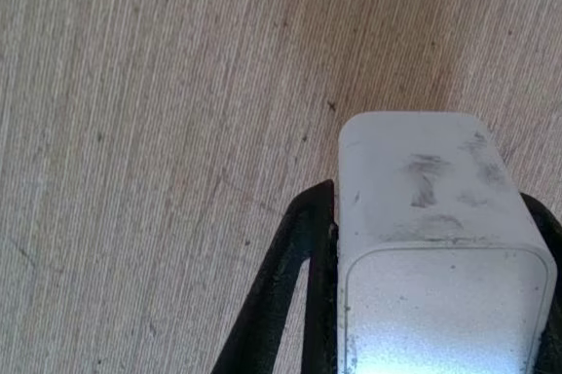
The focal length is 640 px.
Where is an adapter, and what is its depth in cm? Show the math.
Location: (435, 304)
Edges: (337, 310), (549, 312)
Size in the image = √((549 - 337)² + (312 - 310)²) = 212 px
True size ≈ 3.2 cm
Depth = focal length · true size / size in the image = 640 · 3.2 / 212 = 9.7 cm
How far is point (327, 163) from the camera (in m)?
0.15
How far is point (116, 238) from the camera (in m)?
0.15
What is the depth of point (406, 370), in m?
0.10
